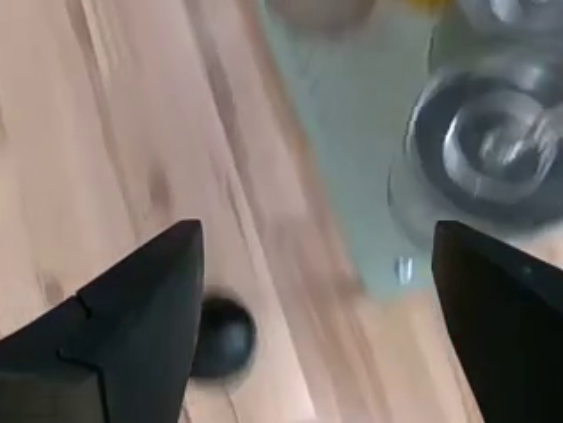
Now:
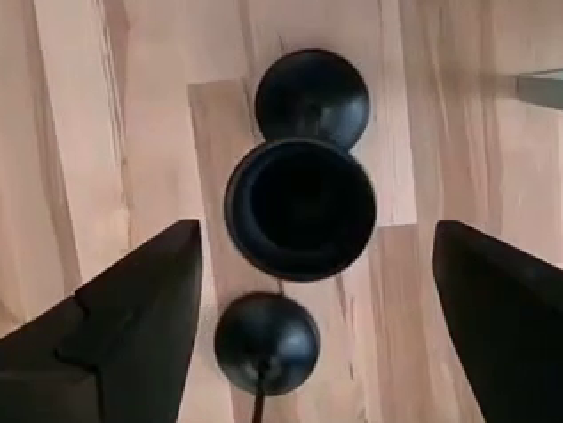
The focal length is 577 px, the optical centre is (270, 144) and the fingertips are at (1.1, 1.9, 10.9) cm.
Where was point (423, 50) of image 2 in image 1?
[287, 275]
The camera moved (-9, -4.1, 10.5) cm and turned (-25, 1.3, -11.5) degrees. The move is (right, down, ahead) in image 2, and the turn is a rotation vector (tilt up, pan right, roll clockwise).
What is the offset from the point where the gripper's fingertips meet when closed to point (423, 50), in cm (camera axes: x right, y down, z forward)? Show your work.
In image 1: (287, 275)
Lens distortion: small
With the camera's turn undone = (287, 275) rotated by (25, -1.3, 11.5) degrees = (273, 20)
Disparity in x = 273 - 423 = -150 px
Pixels from centre = 273 - 270 = 3 px
Depth = (focal length * move right - pixels from centre * move ahead) / disparity = (577 * (-9) - 3 * 10.5) / (-150) = (-5193 - 31.5) / (-150) = -5224.5 / (-150) = 34.8 cm
Right of the camera = (x - centre x) * depth / focal length = (423 - 270) * 34.8 / 577 = 9.2 cm
Down from the camera = (y - centre y) * depth / focal length = (50 - 144) * 34.8 / 577 = -5.7 cm
From the fingertips = (right, down, depth) - fingertips = (9.2, -5.7, 34.8) - (1.1, 1.9, 10.9) = (8.1, -7.6, 23.9) cm
Would closing now pinch that exact spot? no
